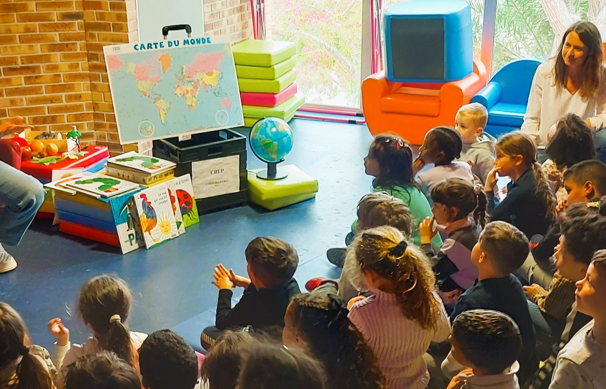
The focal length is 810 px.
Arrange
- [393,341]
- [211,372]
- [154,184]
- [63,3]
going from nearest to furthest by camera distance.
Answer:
[211,372] → [393,341] → [154,184] → [63,3]

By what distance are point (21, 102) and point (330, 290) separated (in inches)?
140

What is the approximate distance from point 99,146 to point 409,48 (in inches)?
98.4

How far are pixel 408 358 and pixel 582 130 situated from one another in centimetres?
213

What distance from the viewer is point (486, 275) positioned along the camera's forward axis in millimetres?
2672

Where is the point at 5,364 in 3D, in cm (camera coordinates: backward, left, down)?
(-221, 82, 47)

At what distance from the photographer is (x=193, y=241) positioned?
15.4 ft

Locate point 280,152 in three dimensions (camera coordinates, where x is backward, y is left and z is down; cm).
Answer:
(-519, 14, -27)

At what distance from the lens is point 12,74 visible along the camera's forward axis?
18.6 ft

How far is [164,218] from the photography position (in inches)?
185

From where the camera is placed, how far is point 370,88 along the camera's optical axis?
6500mm

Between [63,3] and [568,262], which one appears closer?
[568,262]

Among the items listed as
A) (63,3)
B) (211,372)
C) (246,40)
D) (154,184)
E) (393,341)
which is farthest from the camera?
(246,40)

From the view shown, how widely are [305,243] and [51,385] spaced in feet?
8.24

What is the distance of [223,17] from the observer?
6938mm

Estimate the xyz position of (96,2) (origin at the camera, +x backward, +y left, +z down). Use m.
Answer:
(-5.67, 1.44, -1.33)

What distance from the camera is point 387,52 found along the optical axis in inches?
254

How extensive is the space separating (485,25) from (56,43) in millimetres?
3540

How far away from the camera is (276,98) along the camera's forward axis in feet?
22.0

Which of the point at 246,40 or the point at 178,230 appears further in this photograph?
the point at 246,40

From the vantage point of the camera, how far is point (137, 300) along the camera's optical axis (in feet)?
13.1

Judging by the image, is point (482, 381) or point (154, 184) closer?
point (482, 381)

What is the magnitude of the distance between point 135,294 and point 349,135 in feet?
10.4
